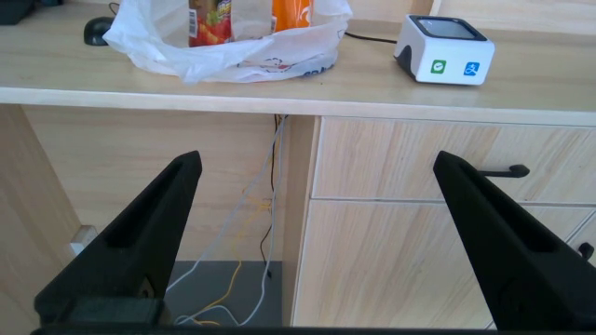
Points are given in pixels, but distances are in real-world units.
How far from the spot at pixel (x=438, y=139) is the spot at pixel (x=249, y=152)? Looks like 60.9 cm.
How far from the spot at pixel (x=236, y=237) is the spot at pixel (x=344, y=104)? Looks like 91.1 cm.
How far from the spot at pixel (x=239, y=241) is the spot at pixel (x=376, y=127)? Looks like 91.2 cm.
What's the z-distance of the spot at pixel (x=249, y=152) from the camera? 90.8 cm, roughly.
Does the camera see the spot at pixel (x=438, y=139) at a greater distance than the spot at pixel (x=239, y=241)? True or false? false
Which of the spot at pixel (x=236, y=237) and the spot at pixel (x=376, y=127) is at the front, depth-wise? The spot at pixel (x=376, y=127), it seems.
